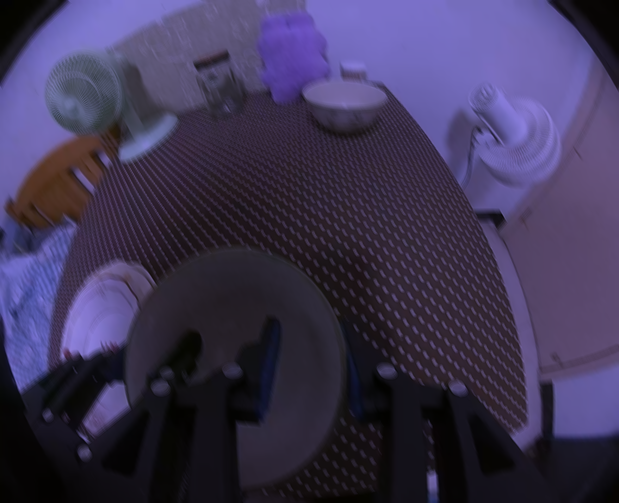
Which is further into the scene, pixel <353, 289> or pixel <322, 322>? pixel <353, 289>
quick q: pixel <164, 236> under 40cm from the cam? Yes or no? yes
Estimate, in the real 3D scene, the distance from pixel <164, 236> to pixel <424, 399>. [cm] ~32.4cm
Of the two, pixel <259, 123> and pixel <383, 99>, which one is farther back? pixel <259, 123>
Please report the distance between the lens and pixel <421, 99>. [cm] ~49.2cm
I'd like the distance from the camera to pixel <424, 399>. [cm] ~6.5cm
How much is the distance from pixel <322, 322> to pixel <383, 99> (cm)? ~33.6cm
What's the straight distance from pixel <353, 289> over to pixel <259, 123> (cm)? ~34.7cm
